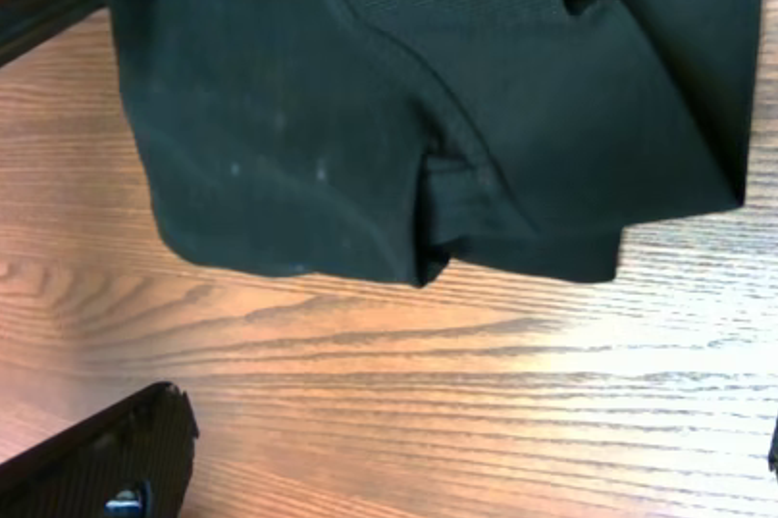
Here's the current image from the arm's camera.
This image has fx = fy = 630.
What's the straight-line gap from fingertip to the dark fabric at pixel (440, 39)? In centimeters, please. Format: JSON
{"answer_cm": 14.6}
